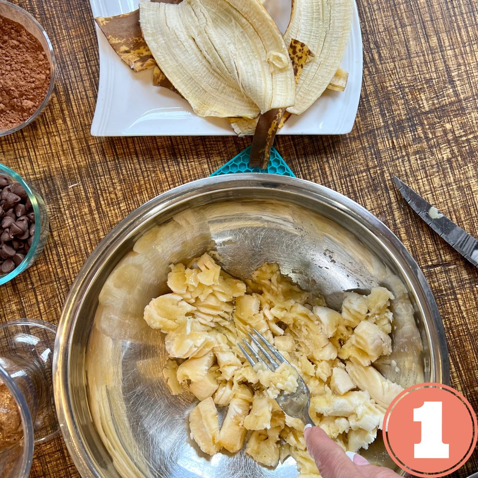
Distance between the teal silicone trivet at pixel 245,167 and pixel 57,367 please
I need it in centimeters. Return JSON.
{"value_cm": 26.5}
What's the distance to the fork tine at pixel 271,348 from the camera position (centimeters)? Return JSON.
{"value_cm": 59.9}
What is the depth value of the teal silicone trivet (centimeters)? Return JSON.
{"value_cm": 63.2}
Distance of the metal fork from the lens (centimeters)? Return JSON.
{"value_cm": 59.4}
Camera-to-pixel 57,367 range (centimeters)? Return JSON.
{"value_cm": 54.6}
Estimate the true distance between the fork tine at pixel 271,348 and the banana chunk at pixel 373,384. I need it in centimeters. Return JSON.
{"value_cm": 10.1}
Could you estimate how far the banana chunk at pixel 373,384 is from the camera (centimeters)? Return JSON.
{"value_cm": 58.0}
